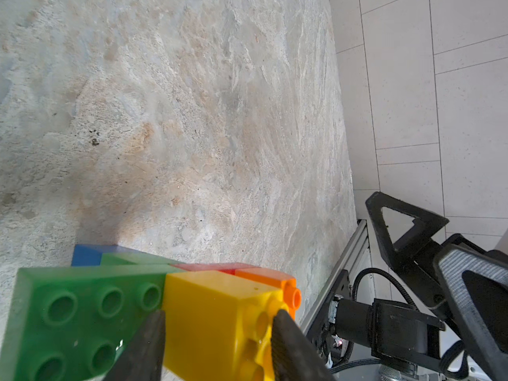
1. Quick one: lateral offset from the jaws to the long green brick @ [78, 311]? A rough figure will do.
Left: 4 centimeters
2. How far is it from the fingertips to the yellow brick @ [220, 309]? A rough figure will do.
2 centimeters
3. Estimate the distance from the camera to the long green brick @ [78, 311]. A rough figure will do.
8 centimeters
